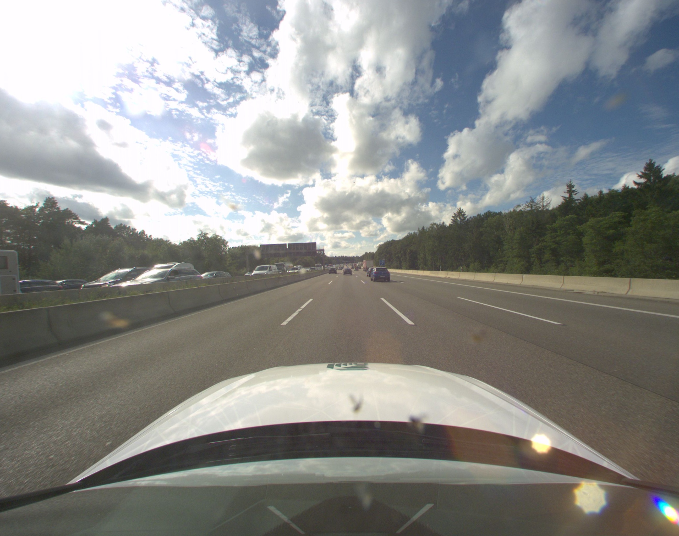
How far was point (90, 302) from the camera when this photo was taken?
6171 millimetres

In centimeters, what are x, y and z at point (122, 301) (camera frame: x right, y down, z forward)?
(-616, 97, 706)

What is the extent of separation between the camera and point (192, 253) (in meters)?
61.8

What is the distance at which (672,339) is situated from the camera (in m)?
4.97

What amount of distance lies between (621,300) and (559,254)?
55.5m

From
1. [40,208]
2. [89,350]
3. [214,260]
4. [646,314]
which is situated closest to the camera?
[89,350]

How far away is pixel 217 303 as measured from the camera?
11.3 meters

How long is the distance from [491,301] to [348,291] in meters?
8.03

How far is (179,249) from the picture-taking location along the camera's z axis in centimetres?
5819

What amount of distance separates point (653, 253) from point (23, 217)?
323 feet

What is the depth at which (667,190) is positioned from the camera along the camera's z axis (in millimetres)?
42738

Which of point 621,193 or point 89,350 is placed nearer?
point 89,350

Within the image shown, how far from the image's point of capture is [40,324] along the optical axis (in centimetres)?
514

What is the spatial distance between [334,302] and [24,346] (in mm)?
8514

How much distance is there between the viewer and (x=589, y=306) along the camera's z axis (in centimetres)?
901

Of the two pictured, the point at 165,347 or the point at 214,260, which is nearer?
the point at 165,347

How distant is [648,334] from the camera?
545cm

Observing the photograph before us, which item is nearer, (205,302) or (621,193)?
(205,302)

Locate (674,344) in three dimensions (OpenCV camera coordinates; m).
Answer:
(6.17, 1.43, 4.75)

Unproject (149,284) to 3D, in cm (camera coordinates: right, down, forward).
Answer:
(-741, 68, 967)

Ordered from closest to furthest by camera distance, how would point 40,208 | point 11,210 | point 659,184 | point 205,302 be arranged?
point 205,302 → point 659,184 → point 11,210 → point 40,208

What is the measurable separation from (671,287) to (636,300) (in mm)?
1570

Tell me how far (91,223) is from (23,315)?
8876 centimetres
